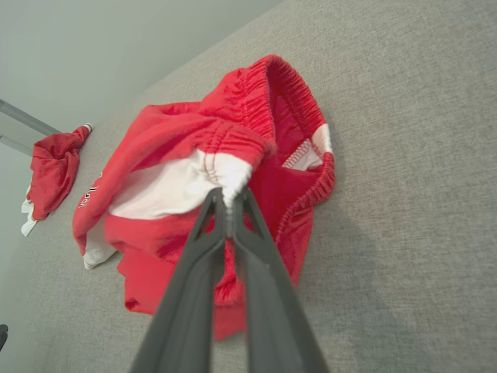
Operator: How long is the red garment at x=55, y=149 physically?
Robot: 15.7 centimetres.
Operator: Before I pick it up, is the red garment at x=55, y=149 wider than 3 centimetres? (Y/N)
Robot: Y.
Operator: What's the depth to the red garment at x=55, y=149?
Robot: 50.2 centimetres.
